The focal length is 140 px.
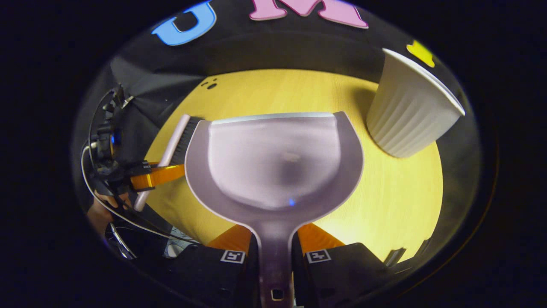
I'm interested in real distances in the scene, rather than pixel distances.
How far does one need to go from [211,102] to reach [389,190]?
60.2 centimetres

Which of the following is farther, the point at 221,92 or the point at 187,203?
the point at 221,92

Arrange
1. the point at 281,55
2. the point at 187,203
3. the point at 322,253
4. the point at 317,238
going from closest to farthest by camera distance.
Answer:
the point at 322,253
the point at 317,238
the point at 187,203
the point at 281,55

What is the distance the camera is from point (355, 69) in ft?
1.11

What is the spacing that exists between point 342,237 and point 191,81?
3.135 feet

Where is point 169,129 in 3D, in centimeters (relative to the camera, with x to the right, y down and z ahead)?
(-43.0, -13.1, 43.2)

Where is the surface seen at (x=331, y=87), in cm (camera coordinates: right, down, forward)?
(17.8, -24.3, 34.5)

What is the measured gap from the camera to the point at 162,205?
0.27 metres

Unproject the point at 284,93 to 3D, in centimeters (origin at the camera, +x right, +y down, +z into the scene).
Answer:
(3.0, -21.2, 36.4)

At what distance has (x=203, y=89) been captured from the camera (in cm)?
52.9

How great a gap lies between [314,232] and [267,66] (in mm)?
653

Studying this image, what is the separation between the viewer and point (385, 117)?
0.17 meters

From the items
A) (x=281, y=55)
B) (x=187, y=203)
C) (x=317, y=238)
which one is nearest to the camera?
(x=317, y=238)

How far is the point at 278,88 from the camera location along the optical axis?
0.39 m

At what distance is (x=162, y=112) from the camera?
0.62 m

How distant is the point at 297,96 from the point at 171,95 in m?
0.81

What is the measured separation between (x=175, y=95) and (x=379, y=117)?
100.1 centimetres

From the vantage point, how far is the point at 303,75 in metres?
0.42

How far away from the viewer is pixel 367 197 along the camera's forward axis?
0.613 feet

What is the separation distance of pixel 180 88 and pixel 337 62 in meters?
0.84

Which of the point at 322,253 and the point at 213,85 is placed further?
the point at 213,85

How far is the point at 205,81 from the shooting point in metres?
0.58

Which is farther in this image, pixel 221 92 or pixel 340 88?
pixel 221 92
